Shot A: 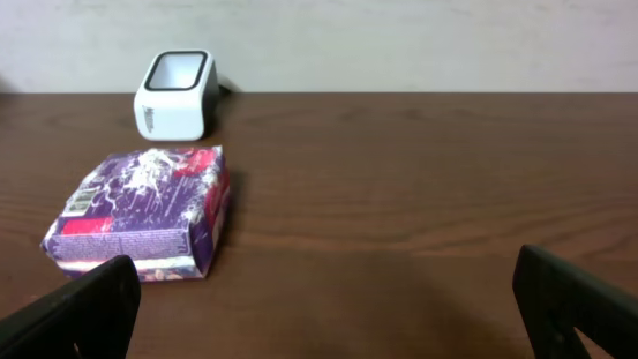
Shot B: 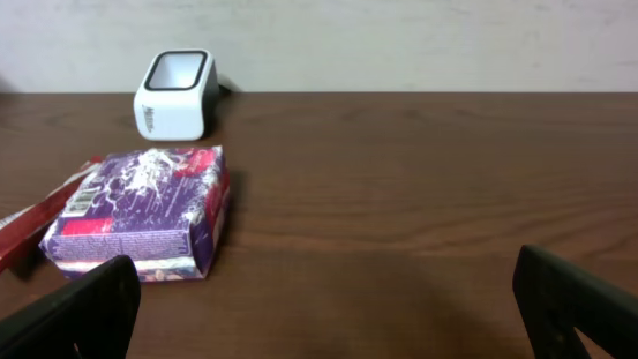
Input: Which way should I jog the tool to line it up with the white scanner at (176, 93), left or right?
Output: Left
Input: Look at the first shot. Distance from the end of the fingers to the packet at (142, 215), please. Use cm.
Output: 22.4 centimeters
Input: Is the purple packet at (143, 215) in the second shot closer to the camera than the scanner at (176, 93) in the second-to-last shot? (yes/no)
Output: Yes
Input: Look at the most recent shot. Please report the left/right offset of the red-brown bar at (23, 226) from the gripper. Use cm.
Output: Left 24.6 centimeters
